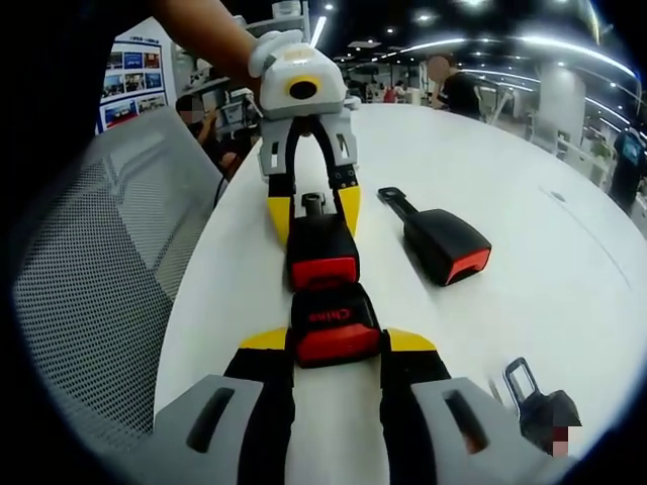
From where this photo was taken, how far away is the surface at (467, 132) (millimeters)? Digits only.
633
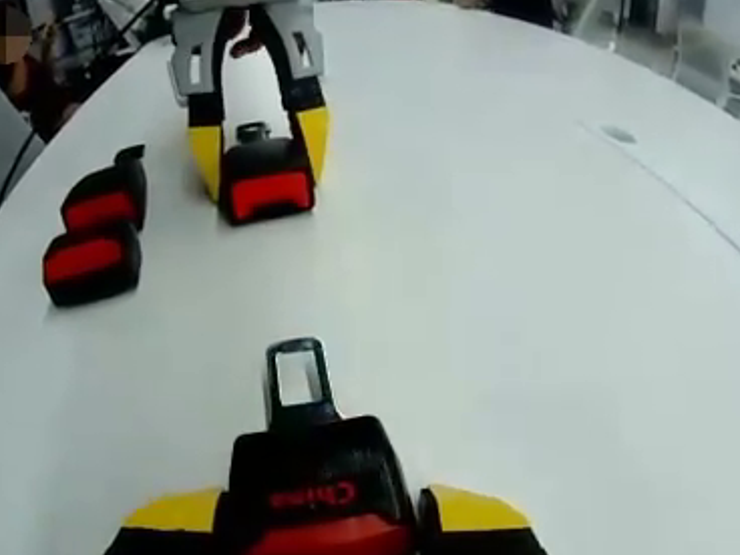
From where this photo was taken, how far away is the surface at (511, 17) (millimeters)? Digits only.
1317
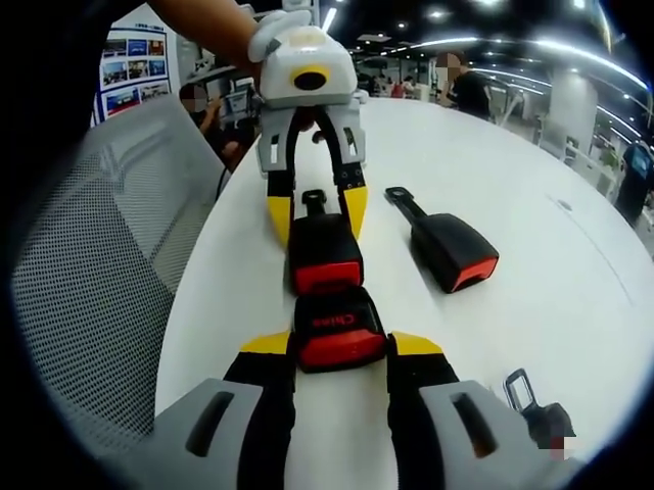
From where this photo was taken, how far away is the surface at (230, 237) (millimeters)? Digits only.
217
